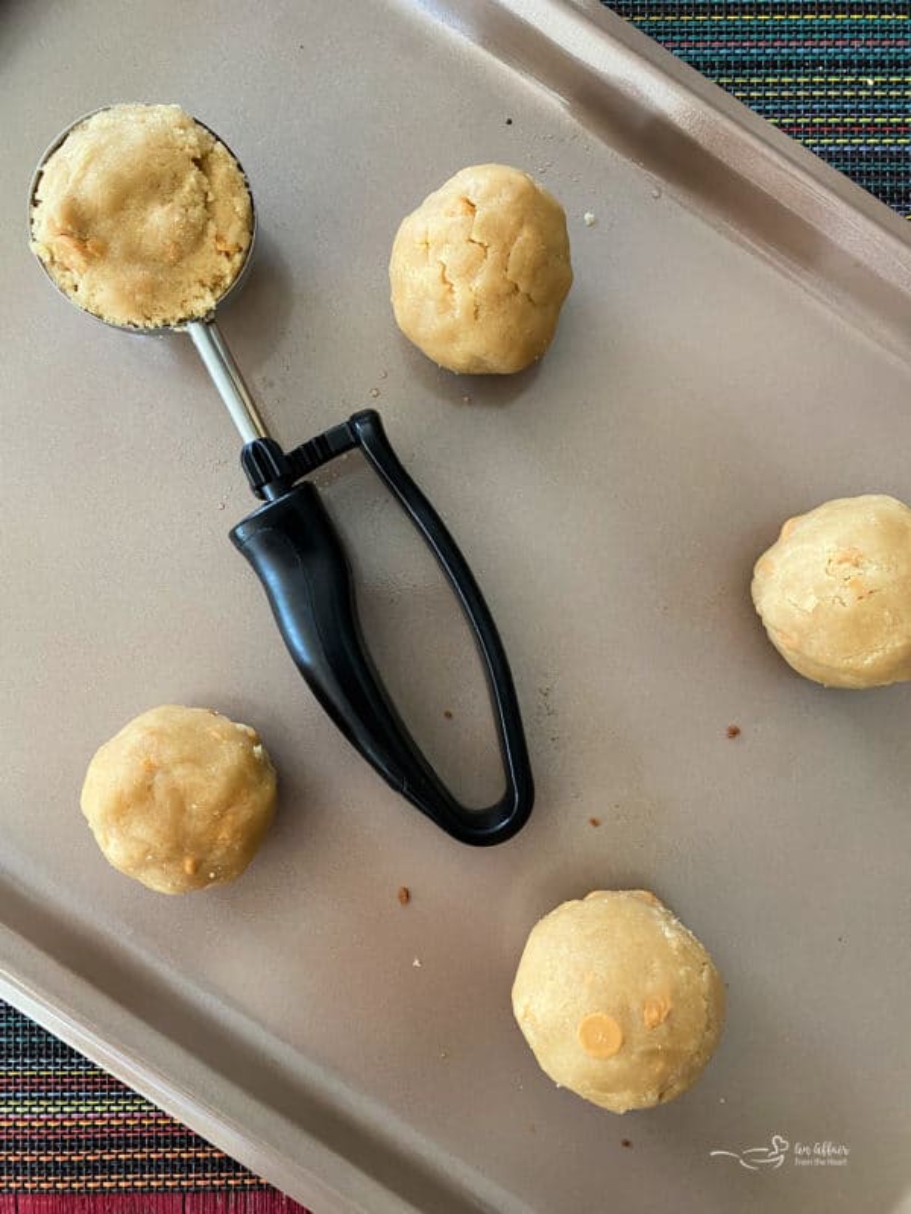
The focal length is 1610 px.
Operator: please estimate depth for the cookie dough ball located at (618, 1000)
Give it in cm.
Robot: ~38.2 cm
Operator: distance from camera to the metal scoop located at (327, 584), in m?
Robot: ~0.396 m
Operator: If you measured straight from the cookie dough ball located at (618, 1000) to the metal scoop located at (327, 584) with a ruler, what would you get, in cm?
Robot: ~12.2 cm
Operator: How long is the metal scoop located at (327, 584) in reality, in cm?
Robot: ~20.3 cm
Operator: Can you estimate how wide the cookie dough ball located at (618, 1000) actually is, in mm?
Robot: ~54 mm
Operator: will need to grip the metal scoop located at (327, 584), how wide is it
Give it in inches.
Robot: ~1.8 in
